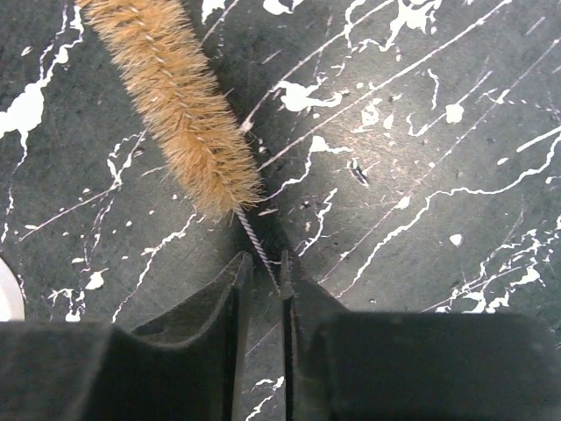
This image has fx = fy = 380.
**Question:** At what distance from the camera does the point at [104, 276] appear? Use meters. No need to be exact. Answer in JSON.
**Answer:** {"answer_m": 0.16}

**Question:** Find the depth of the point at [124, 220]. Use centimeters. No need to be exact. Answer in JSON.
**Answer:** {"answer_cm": 15}

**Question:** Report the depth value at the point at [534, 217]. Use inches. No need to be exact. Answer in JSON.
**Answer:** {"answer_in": 6}

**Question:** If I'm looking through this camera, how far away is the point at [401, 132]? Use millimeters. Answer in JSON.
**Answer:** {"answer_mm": 136}

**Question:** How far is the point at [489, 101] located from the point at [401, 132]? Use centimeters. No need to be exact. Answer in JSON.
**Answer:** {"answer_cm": 3}

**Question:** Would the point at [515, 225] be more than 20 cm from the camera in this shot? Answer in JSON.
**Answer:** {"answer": false}

